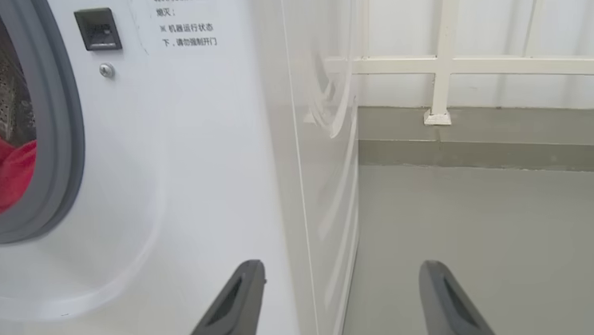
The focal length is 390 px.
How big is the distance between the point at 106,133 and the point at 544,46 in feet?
3.80

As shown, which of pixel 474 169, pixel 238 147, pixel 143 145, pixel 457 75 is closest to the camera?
pixel 238 147

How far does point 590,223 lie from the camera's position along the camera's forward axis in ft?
2.46

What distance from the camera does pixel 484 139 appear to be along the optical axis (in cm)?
99.1

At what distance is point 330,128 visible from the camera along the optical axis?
40.7 centimetres

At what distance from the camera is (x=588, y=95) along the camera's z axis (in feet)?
3.62

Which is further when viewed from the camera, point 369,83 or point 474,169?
point 369,83

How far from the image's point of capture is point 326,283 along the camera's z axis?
40.0 centimetres

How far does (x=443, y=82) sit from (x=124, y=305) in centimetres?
97.6

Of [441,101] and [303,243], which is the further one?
[441,101]

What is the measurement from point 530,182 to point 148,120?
0.93m

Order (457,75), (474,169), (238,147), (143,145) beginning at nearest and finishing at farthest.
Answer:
1. (238,147)
2. (143,145)
3. (474,169)
4. (457,75)

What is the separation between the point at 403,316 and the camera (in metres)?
0.59

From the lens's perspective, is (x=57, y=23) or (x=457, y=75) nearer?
(x=57, y=23)

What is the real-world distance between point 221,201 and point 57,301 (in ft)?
0.76

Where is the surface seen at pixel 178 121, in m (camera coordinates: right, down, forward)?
(-0.066, -0.025, 0.234)

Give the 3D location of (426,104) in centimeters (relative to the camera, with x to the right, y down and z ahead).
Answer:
(38.2, -18.5, 118.5)

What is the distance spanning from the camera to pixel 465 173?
38.63 inches

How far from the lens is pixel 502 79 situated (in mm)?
1146

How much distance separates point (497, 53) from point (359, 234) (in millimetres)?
700

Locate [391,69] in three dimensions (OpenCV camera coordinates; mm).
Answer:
(251, -256, 1089)

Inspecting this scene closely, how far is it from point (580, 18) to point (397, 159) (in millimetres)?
589

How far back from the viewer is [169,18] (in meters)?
0.21
